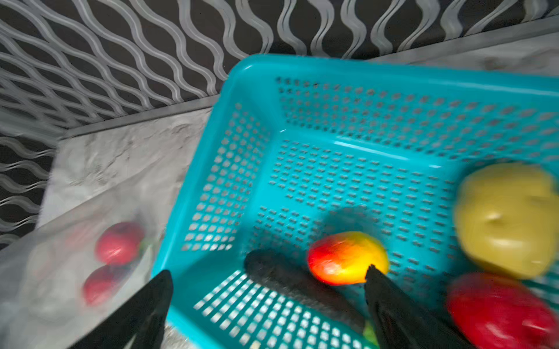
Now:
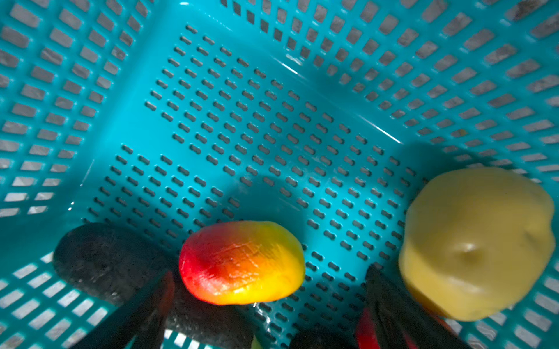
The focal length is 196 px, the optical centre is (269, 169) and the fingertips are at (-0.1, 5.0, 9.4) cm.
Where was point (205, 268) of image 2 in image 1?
[326, 256]
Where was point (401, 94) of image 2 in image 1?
[428, 138]
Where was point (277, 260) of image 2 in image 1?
[366, 247]
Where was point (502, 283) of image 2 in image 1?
[529, 234]
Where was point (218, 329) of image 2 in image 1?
[340, 307]
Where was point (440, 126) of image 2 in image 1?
[461, 152]
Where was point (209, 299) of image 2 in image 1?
[329, 279]
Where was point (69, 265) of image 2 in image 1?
[254, 268]
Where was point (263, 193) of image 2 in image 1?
[346, 218]
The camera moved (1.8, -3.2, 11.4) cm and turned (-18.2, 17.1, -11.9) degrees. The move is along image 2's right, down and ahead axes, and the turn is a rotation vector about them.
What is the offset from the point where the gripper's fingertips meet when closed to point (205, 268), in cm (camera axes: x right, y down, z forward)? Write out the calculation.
Same point in image 1: (326, 256)
Lens distortion: small
Without the rotation = (326, 256) rotated by (18.2, -17.1, 11.9) degrees = (253, 190)
Parallax in y = 190 - 268 = -78 px
Pixels from centre = 190 - 169 = 21 px
Depth = (focal length · move down - pixels from centre · move ahead) / parallax = (196 · (-3.2) - 21 · 11.4) / (-78) = (-627.2 - 239.4) / (-78) = -866.6 / (-78) = 11.1 cm
Right of the camera ≈ -3.6 cm
Down from the camera ≈ 5.3 cm
From the fingertips = (right, down, depth) - fingertips = (-3.6, 5.3, 11.1) - (-0.1, 5.0, 9.4) = (-3.5, 0.3, 1.7) cm
Would closing now pinch that exact spot? maybe
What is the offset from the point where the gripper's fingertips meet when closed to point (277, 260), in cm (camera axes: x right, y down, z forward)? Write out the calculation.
Same point in image 1: (366, 247)
Lens distortion: small
Without the rotation = (366, 247) rotated by (18.2, -17.1, 11.9) degrees = (287, 187)
Parallax in y = 187 - 260 = -73 px
Pixels from centre = 187 - 169 = 18 px
Depth = (focal length · move down - pixels from centre · move ahead) / parallax = (196 · (-3.2) - 18 · 11.4) / (-73) = (-627.2 - 205.2) / (-73) = -832.4 / (-73) = 11.4 cm
Right of the camera ≈ 0.4 cm
Down from the camera ≈ 5.0 cm
From the fingertips = (right, down, depth) - fingertips = (0.4, 5.0, 11.4) - (-0.1, 5.0, 9.4) = (0.5, 0.0, 2.0) cm
Would closing now pinch that exact spot? no
